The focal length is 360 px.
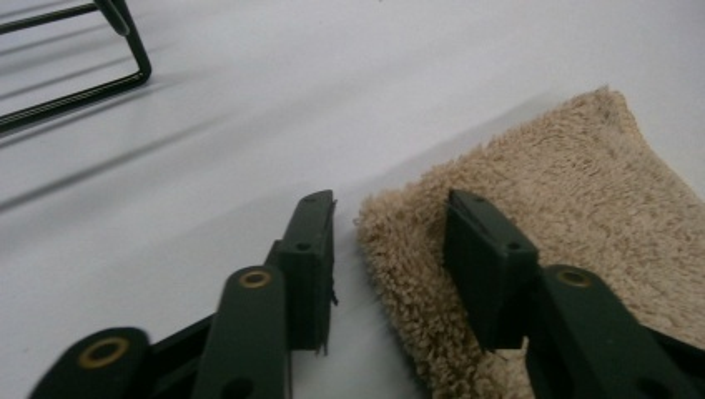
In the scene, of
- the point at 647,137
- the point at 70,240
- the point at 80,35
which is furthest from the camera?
the point at 647,137

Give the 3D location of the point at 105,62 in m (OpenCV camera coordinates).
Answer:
(-0.090, -0.050, 0.130)

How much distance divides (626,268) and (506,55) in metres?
0.112

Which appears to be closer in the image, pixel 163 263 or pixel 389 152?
pixel 163 263

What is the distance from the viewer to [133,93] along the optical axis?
0.127 metres

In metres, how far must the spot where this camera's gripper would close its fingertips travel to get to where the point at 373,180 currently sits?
0.021

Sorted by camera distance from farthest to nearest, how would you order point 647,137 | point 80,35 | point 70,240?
1. point 647,137
2. point 80,35
3. point 70,240

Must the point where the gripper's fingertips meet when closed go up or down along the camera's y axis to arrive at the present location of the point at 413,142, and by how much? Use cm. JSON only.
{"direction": "up", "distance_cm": 3.0}

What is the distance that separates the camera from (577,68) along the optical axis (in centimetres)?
17.4

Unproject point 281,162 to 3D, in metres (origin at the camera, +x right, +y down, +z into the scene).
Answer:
(-0.025, -0.013, 0.125)

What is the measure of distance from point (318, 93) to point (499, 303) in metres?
0.103

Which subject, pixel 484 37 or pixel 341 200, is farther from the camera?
pixel 484 37

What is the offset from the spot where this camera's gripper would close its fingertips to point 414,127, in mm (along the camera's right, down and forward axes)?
(15, -36, 28)

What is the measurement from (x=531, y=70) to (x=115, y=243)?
18.0cm

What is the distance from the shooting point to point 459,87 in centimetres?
15.5

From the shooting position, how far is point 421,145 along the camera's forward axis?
0.139 m

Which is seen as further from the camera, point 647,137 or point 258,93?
point 647,137

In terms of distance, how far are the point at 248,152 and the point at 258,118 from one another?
0.048ft

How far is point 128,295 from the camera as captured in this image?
10.0cm

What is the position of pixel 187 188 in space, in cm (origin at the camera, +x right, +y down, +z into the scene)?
(-5.3, -0.4, 11.6)

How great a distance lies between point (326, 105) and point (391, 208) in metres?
0.062

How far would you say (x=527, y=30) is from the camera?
18.0 centimetres

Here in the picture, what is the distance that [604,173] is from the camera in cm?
11.2

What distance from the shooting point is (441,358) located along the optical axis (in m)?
0.082

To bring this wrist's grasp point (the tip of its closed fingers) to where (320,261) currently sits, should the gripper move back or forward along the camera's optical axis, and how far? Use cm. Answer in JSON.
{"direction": "back", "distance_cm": 4.2}

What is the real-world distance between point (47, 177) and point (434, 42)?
15.6 cm

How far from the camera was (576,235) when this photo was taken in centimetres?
9.9
